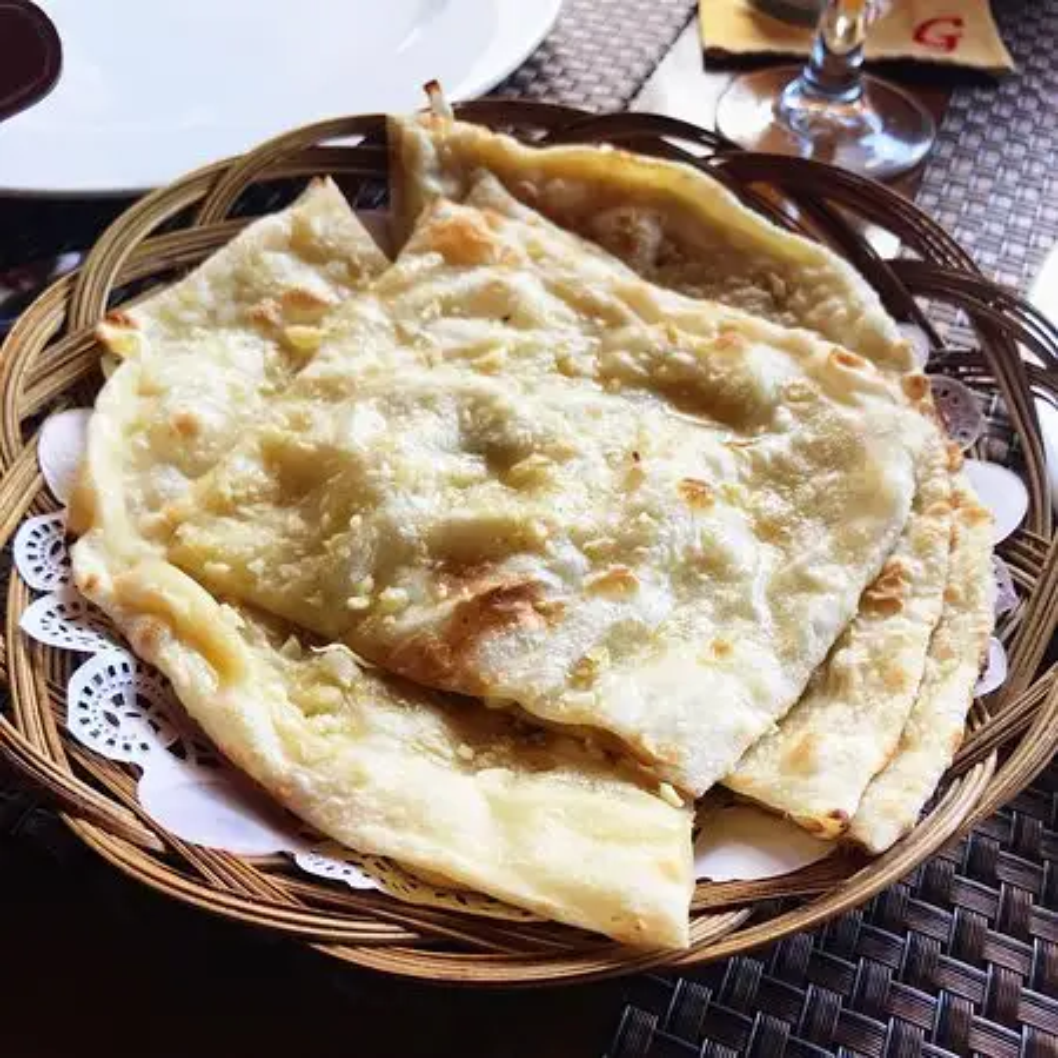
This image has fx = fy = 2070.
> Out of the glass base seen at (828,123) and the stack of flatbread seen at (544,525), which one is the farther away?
glass base
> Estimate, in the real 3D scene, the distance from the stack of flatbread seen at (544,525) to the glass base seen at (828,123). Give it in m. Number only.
0.249
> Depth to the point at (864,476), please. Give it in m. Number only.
0.490
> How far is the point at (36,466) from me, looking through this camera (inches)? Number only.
18.9
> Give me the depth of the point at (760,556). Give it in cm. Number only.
48.1
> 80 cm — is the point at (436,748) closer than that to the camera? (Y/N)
Y
